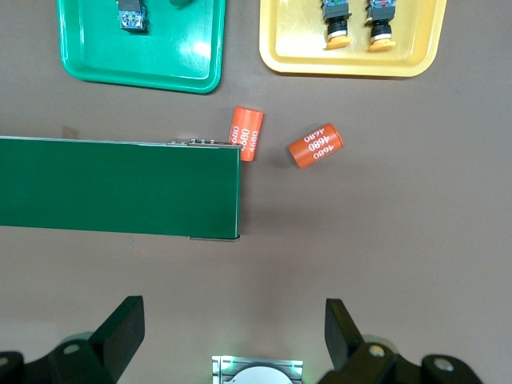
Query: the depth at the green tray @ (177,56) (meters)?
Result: Around 0.498 meters
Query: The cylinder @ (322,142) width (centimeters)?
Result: Around 4.7 centimeters
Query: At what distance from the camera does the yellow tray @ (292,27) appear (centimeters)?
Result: Around 47.9 centimeters
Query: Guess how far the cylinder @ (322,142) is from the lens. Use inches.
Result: Around 19.5 inches
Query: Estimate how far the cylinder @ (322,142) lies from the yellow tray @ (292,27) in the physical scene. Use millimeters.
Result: Around 184 millimeters
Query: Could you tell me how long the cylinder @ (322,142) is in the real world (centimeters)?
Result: Around 7.9 centimeters
